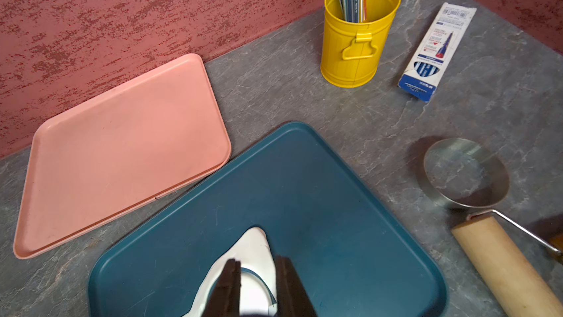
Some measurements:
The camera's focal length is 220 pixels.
**Question:** For the wooden rolling pin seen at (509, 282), the stationary target, which direction must the tray seen at (137, 142) be moved horizontally in the image?
**Answer:** right

**Question:** Compared with the tray seen at (137, 142), is the wooden rolling pin down or up in the picture?
**Answer:** down

**Question:** If a person carried the wooden rolling pin to the tray seen at (137, 142), would they be moving it farther from the camera or closer to the camera?
**Answer:** farther

**Question:** Is the tray seen at (137, 142) less than 0.6m wide? Reply YES or NO.
**Answer:** YES

